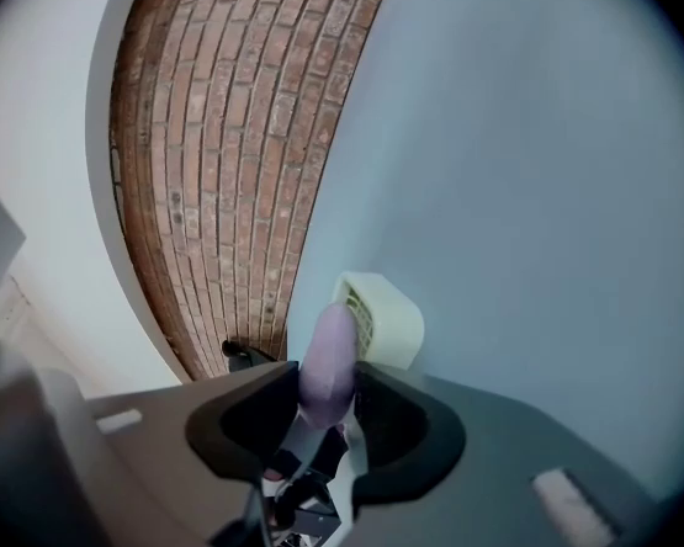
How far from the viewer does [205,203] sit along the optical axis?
457 mm

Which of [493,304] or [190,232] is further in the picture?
[190,232]

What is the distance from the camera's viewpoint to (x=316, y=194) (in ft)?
1.721

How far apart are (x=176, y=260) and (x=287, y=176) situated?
52.0cm

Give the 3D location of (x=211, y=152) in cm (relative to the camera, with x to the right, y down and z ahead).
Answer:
(-35.0, -33.2, 37.8)

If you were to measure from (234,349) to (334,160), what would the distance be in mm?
897

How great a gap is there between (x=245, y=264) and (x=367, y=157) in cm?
55.5

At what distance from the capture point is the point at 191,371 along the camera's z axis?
104.8 cm

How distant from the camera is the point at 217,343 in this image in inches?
34.43

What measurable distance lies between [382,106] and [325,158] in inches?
11.54

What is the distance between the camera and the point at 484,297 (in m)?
0.088

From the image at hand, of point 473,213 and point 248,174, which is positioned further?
point 248,174

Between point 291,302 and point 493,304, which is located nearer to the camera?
point 493,304

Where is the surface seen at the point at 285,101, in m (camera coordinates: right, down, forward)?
(-0.134, -0.435, 0.351)

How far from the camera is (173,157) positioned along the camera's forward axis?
34.7 centimetres

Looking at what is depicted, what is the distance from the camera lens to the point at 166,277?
0.568 m

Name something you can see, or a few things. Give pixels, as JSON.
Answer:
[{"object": "soap", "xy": [329, 350]}, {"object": "dish", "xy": [387, 320]}]

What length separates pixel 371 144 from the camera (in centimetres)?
23.3
